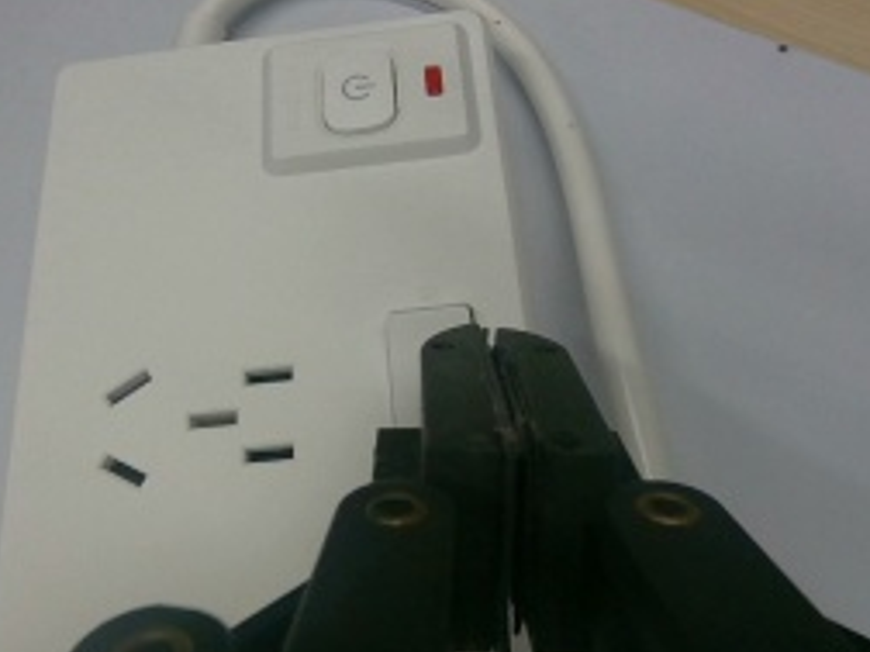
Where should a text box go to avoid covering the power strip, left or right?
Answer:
right
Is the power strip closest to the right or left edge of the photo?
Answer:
left
